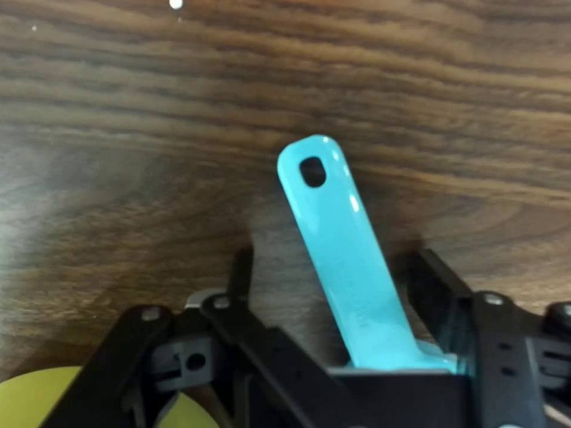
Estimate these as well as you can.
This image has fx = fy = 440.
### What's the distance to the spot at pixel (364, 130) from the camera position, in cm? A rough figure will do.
15 centimetres.

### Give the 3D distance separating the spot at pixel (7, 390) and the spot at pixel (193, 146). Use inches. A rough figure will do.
4 inches.

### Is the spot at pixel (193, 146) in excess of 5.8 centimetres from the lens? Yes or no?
Yes.

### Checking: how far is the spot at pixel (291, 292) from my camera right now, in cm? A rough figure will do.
17 centimetres.

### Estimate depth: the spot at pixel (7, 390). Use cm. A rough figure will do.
15 centimetres.

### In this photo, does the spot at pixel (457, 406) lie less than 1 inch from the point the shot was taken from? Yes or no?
No.

